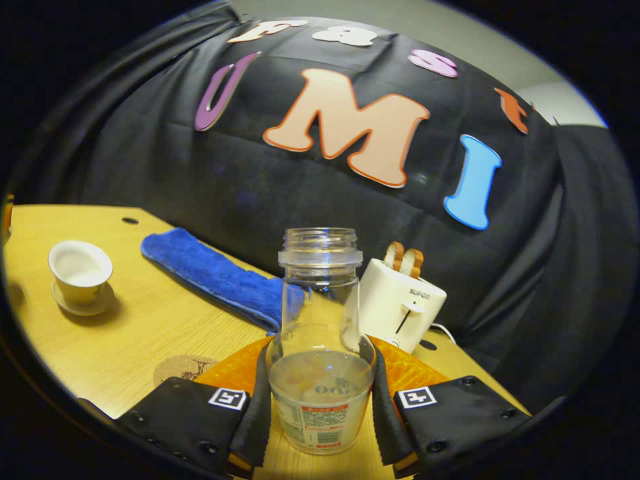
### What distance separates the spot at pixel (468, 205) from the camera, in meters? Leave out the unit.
0.475

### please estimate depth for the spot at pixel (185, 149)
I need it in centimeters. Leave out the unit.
50.5

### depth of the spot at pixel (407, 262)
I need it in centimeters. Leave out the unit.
40.7

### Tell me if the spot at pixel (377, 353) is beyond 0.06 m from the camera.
yes

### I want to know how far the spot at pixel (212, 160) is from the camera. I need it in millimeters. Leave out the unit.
522

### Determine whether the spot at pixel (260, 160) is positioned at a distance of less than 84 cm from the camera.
yes

